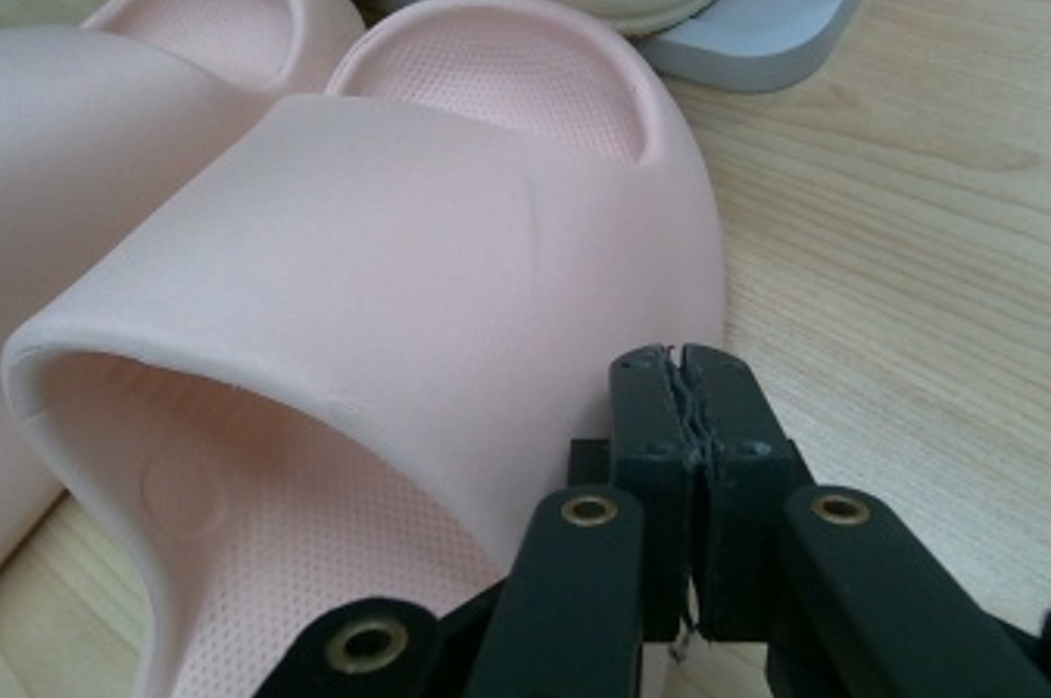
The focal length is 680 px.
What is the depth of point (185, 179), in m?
0.163
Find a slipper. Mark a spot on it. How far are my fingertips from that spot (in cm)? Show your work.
Where the fingertips would meet: at (672, 406), depth ≈ 11.2 cm
Slipper: at (307, 387), depth ≈ 7.6 cm
Ahead = object depth - fingertip depth = 7.6 - 11.2 = -3.6 cm
Right of the fingertips ≈ -4.4 cm
Down from the fingertips ≈ -0.4 cm
Distance = √(ahead² + right² + down²) = √((-3.6)² + (-4.4)² + (-0.4)²) = 5.7 cm
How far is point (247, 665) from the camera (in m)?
0.125
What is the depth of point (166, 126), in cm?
15.7
